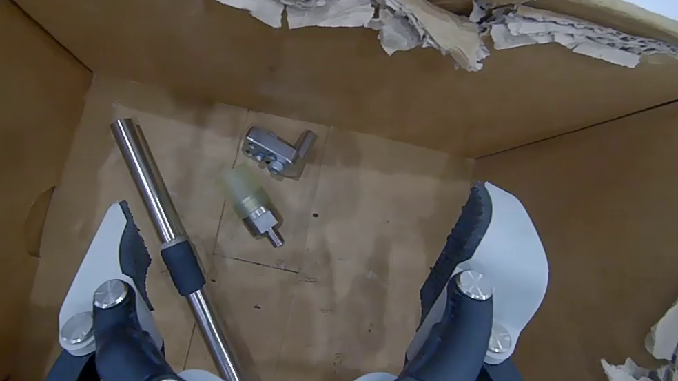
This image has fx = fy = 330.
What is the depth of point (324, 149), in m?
0.24
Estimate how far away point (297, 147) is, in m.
0.23
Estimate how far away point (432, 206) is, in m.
0.24
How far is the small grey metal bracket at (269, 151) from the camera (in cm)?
22.3
